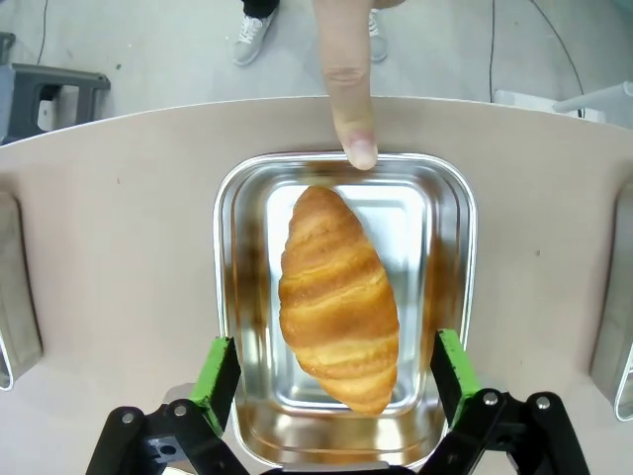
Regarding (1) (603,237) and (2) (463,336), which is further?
(1) (603,237)

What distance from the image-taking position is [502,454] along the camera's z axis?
0.243 metres

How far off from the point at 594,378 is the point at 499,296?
5.01 inches

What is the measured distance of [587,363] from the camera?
0.222m

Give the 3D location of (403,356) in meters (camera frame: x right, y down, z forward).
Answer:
(0.058, 0.076, 0.229)

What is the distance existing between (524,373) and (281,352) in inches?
7.27

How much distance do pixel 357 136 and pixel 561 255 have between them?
0.574ft

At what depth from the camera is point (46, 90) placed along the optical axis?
105.9 cm

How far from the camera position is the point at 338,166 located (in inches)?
6.96

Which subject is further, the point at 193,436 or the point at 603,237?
the point at 603,237

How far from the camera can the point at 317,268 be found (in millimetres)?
187

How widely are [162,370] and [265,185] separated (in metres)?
0.170

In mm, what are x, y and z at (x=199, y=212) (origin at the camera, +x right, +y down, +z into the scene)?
(-78, -22, 226)

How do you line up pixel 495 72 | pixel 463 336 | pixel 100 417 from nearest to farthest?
pixel 463 336 → pixel 100 417 → pixel 495 72

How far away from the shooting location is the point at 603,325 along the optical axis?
0.680 ft

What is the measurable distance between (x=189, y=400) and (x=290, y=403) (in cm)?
15.9

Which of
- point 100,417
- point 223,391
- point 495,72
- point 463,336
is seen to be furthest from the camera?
point 495,72

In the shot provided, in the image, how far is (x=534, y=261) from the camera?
0.213 m

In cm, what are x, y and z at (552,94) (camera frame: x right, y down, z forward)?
(82.4, -52.6, 97.6)

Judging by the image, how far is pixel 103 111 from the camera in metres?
1.128

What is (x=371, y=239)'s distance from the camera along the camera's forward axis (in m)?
0.216

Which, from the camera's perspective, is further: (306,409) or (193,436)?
(306,409)

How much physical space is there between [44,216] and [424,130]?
30.3 centimetres
